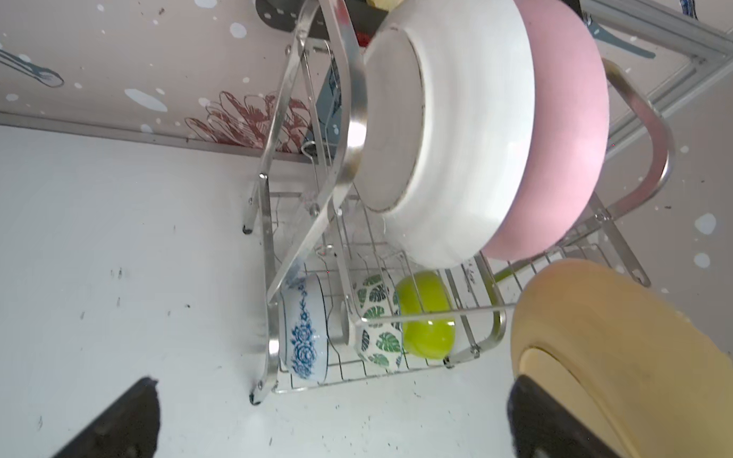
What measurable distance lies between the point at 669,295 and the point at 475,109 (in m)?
0.78

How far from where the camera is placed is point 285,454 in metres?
0.46

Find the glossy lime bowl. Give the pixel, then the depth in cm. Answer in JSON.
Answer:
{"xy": [429, 340], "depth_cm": 48.0}

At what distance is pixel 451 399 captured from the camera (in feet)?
1.95

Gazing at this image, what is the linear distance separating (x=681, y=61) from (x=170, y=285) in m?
0.95

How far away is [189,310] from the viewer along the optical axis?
483mm

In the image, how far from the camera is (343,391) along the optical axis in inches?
20.78

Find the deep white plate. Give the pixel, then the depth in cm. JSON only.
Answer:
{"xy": [447, 125], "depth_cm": 19.8}

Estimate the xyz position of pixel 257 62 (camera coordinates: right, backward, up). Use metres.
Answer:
(-0.173, -0.530, 0.247)

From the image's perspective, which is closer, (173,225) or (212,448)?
(212,448)

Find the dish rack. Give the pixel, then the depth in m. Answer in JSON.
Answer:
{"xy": [356, 108], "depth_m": 0.207}

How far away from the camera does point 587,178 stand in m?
0.23

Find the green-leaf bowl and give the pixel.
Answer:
(378, 323)

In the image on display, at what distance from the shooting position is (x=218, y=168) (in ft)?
1.96

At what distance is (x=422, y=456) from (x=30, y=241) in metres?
0.59

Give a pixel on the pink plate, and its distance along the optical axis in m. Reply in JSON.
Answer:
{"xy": [569, 125], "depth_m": 0.219}

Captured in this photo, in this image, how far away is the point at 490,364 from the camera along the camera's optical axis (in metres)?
0.65

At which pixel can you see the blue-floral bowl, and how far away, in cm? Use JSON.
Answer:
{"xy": [303, 334], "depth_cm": 39.5}

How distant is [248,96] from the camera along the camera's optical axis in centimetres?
58.1

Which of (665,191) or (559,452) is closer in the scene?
(559,452)

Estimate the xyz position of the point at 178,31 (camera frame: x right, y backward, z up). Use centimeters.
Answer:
(-26.8, -46.2, 26.4)

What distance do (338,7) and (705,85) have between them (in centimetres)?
79.3

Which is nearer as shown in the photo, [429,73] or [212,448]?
[429,73]
